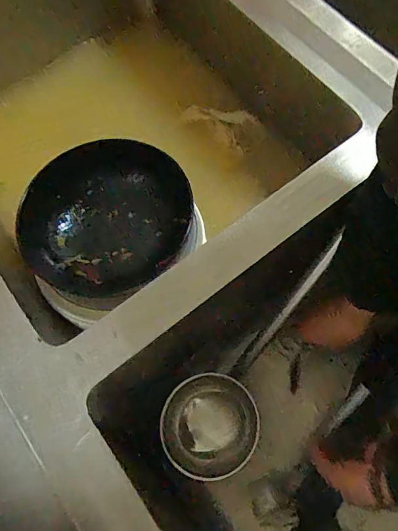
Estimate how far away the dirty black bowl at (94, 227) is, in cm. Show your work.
Edge pixels: (16, 214), (194, 214)
True size ≈ 24.1 cm
Size in pixels = 194 - 16 = 178 px
Focal length ≈ 420 px
Distance = focal length * true size / size in pixels = 420 * 24.1 / 178 = 56.9 cm
